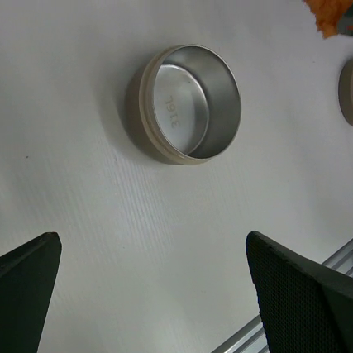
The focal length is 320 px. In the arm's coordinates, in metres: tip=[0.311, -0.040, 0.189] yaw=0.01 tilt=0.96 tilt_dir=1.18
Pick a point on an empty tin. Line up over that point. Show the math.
Empty tin: pixel (189, 103)
Going straight down, the gripper lands at: (62, 217)
Gap right in the image ≈ 0.141 m
Gap up in the image ≈ 0.124 m
Image right, in the arm's axes = (cos(yaw), sin(yaw)) = (cos(0.01), sin(0.01)) = (1.000, 0.010)
Image up, in the arm's axes = (-sin(yaw), cos(yaw)) = (-0.010, 1.000)
Move = gap right · image right + gap up · image up = 0.141 · (1.000, 0.010) + 0.124 · (-0.010, 1.000) = (0.140, 0.125) m
Target = tip + move = (0.311, -0.040) + (0.140, 0.125) = (0.451, 0.085) m
Distance to move = √(0.140² + 0.125²) = 0.188 m
Lined up already (within 0.02 m)? 0.188 ≥ 0.02, so no
